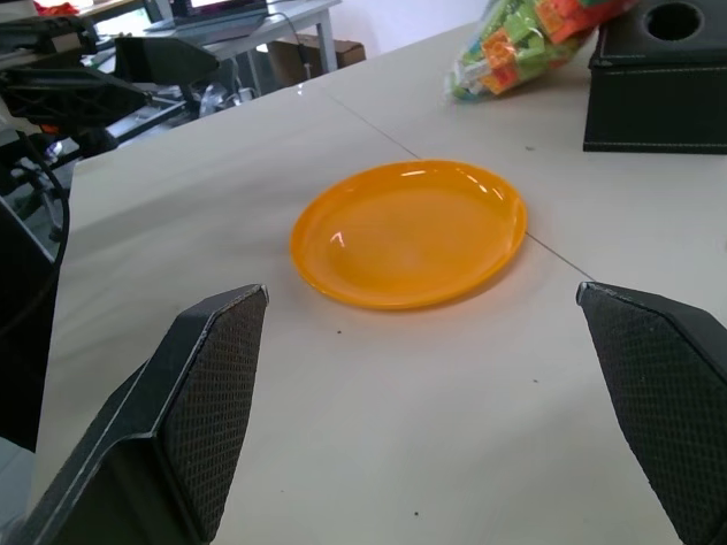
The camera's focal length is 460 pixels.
> the depth at the surface at x=20, y=53? Roughly is fine.
~25 cm
> Work out how far the surface at x=634, y=398 is from the camera's viewpoint. Roughly is fine.
~8 cm
> Does the surface at x=367, y=208 appear deeper in the image than the surface at x=488, y=75?
no
> Need depth of the surface at x=344, y=200 from the camera. Roughly is fine.
~44 cm
> What's the camera depth reading for the surface at x=223, y=328? Roughly is fine.
~8 cm
> In this picture, how far from the camera is the surface at x=548, y=254? Roughly is fine.
~34 cm
> Please estimate how far the surface at x=20, y=53 lies from the surface at x=548, y=254. Roughly is fine.
~36 cm
